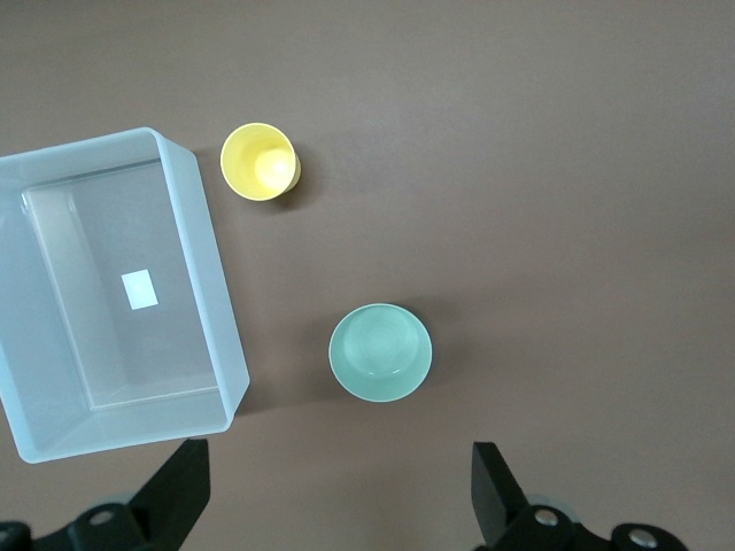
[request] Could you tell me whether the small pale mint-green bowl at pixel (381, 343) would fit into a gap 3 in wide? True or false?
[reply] false
